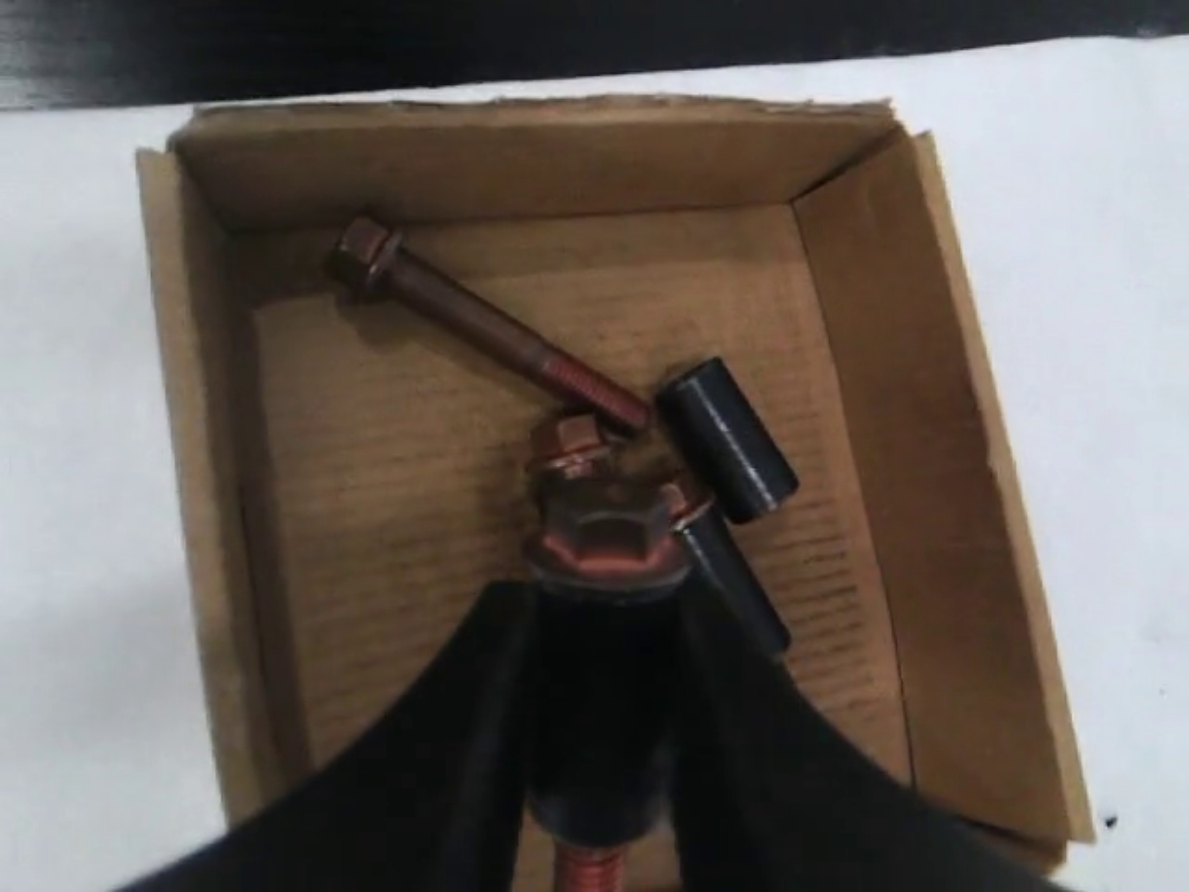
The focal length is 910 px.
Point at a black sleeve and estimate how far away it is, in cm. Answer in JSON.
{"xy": [734, 437], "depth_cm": 18.8}
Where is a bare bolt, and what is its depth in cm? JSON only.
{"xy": [474, 339], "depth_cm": 18.2}
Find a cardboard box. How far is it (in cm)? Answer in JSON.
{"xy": [195, 467], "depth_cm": 13.6}
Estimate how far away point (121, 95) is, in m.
0.17
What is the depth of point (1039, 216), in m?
0.25
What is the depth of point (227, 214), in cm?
16.8
